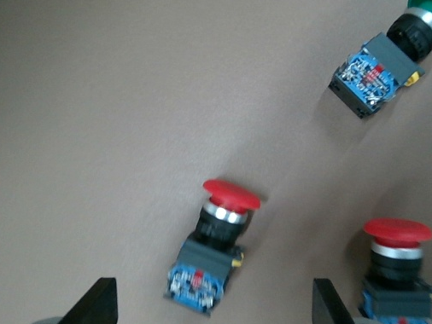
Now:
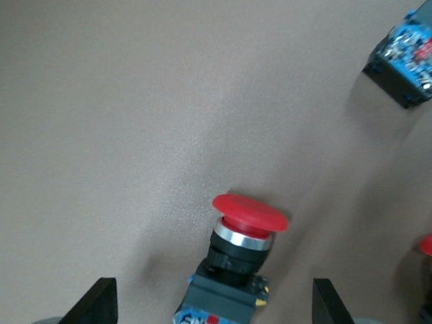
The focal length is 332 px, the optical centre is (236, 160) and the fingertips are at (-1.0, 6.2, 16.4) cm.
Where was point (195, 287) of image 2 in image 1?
[186, 249]
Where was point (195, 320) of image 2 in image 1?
[184, 274]
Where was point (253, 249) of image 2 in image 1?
[232, 222]
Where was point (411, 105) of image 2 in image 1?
[364, 116]
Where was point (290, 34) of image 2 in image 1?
[272, 54]
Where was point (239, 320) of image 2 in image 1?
[219, 275]
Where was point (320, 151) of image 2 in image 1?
[291, 149]
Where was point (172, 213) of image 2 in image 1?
[171, 193]
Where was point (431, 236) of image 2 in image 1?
[372, 220]
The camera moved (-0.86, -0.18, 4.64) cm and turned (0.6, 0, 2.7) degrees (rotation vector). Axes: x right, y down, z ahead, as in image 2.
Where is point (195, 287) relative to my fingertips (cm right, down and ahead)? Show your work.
Match in image 1: (186, 249)
Lens distortion: small
Corrected for the turn = (186, 249) rotated by (-0.6, 0, -2.7) degrees = (190, 255)
Shift in y = 255 − 287 = -32 px
Pixels from centre = 255 − 160 = 95 px
Depth = (focal length × move down − pixels from centre × move ahead) ÷ shift = (332 × (-0.18) − 95 × 4.64) ÷ (-32) = (-59.76 − 440.8) ÷ (-32) = -500.56 ÷ (-32) = 15.6 cm
Right of the camera = (x − centre x) × depth ÷ focal length = (195 − 236) × 15.6 ÷ 332 = -1.9 cm
Down from the camera = (y − centre y) × depth ÷ focal length = (287 − 160) × 15.6 ÷ 332 = 6.0 cm
Offset = (right, down, depth) − fingertips = (-1.9, 6.0, 15.6) − (-1.0, 6.2, 16.4) = (-0.9, -0.2, -0.8) cm
Is that point where the fingertips would close? yes
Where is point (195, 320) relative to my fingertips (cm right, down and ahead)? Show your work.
Match in image 1: (184, 274)
Lens distortion: small
Corrected for the turn = (184, 274) rotated by (-0.6, 0, -2.7) degrees = (189, 280)
Shift in y = 280 − 320 = -40 px
Pixels from centre = 280 − 160 = 120 px
Depth = (focal length × move down − pixels from centre × move ahead) ÷ shift = (332 × (-0.18) − 120 × 4.64) ÷ (-40) = (-59.76 − 556.8) ÷ (-40) = -616.56 ÷ (-40) = 15.4 cm
Right of the camera = (x − centre x) × depth ÷ focal length = (195 − 236) × 15.4 ÷ 332 = -1.9 cm
Down from the camera = (y − centre y) × depth ÷ focal length = (320 − 160) × 15.4 ÷ 332 = 7.4 cm
Offset = (right, down, depth) − fingertips = (-1.9, 7.4, 15.4) − (-1.0, 6.2, 16.4) = (-0.9, 1.2, -1.0) cm
Is that point where the fingertips would close? maybe
